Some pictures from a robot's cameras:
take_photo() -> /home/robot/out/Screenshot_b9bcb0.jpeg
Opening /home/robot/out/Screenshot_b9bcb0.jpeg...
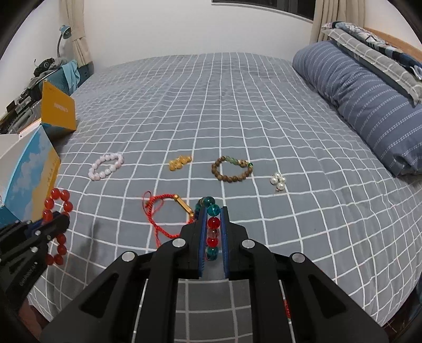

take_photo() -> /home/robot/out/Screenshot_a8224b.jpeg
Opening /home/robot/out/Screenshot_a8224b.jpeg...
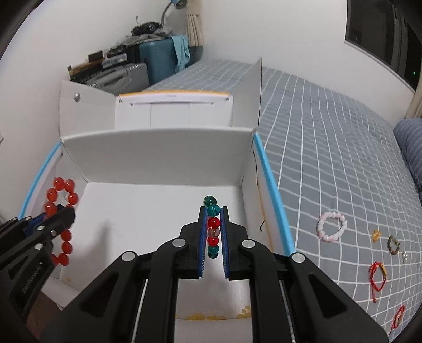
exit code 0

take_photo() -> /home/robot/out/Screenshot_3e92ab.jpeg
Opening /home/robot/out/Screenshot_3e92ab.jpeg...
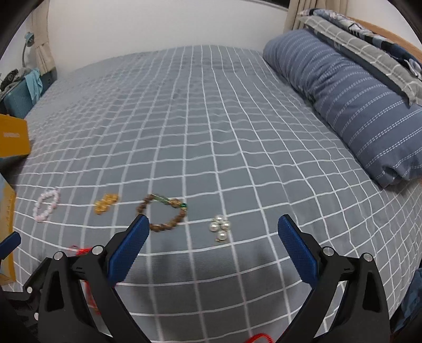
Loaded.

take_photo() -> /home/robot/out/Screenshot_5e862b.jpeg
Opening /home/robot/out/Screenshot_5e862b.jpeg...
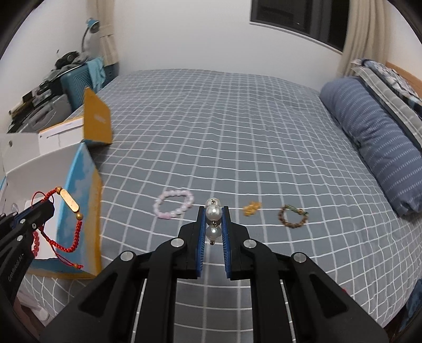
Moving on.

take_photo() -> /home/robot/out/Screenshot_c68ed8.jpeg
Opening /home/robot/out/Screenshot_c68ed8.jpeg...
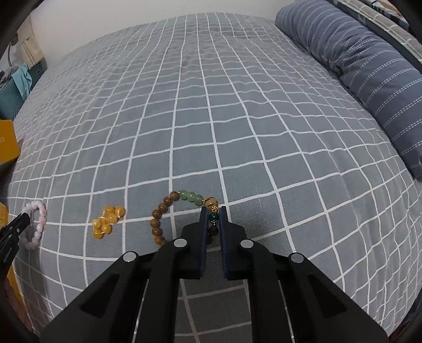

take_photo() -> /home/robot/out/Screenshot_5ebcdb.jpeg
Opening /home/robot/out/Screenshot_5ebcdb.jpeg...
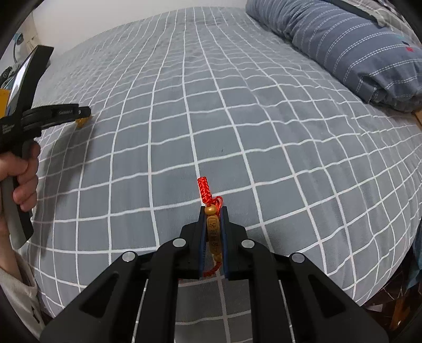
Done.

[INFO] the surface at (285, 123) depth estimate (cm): 18.6
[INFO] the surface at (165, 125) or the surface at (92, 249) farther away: surface at (165, 125)
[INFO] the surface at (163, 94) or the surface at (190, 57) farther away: surface at (190, 57)
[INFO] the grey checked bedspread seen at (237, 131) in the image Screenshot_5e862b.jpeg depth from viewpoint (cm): 51.7
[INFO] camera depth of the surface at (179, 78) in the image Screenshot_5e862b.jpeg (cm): 83.8
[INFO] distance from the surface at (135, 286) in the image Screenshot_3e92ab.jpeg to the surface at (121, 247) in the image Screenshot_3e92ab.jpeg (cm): 11.1
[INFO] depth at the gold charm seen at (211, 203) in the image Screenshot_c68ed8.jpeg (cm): 13.4
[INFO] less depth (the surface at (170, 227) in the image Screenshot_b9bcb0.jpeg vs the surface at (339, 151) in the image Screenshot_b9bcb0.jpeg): surface at (170, 227) in the image Screenshot_b9bcb0.jpeg
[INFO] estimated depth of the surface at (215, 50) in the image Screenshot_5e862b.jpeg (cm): 84.8
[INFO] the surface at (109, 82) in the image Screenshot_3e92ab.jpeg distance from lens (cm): 53.0
